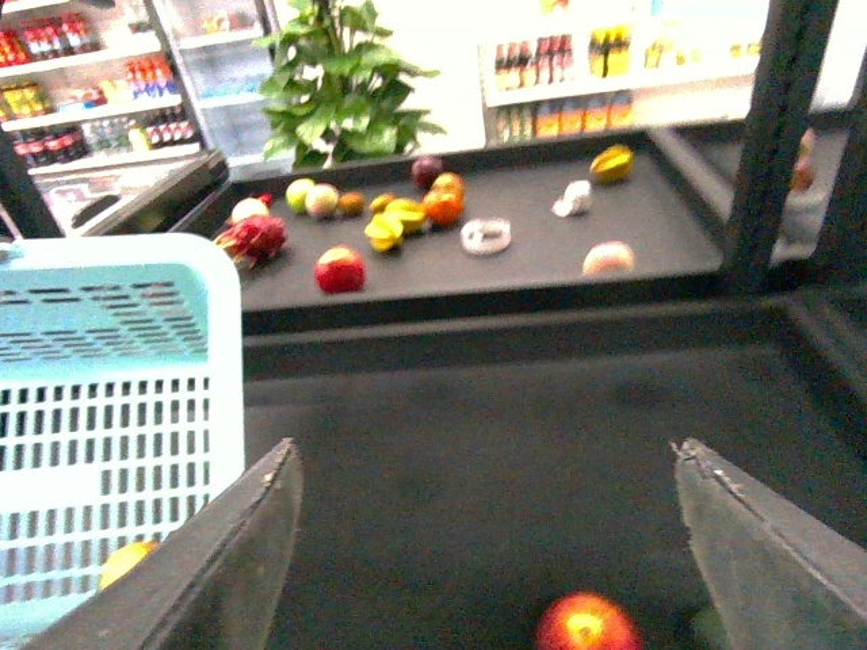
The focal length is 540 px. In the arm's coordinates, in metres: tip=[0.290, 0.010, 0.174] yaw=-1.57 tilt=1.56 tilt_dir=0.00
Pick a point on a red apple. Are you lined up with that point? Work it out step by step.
Red apple: at (585, 627)
Spot straight below the gripper: below the image
Gap right in the image ≈ 0.056 m
Gap up in the image ≈ 0.168 m
Image right, in the arm's axes = (cos(yaw), sin(yaw)) = (cos(-1.57), sin(-1.57)) = (0.001, -1.000)
Image up, in the arm's axes = (-sin(yaw), cos(yaw)) = (1.000, 0.001)
Move = gap right * image right + gap up * image up = 0.056 * (0.001, -1.000) + 0.168 * (1.000, 0.001) = (0.168, -0.056) m
Target = tip + move = (0.290, 0.010) + (0.168, -0.056) = (0.458, -0.046) m
Distance to move = sqrt(0.168^2 + (-0.056)^2) = 0.177 m
Lined up (within 0.02 m)? 0.177 >= 0.02, so no
